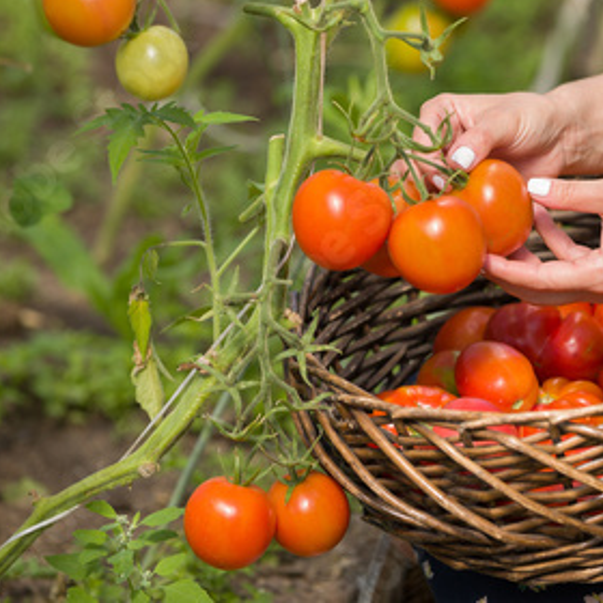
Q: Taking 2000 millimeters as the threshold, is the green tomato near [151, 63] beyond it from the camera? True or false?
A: false
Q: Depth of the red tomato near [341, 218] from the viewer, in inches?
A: approximately 37.8 inches
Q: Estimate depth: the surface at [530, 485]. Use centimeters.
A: approximately 95.5 centimeters
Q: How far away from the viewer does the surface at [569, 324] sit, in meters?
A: approximately 1.176 meters
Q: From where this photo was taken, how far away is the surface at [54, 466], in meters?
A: approximately 1.521 meters
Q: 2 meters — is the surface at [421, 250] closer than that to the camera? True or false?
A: true
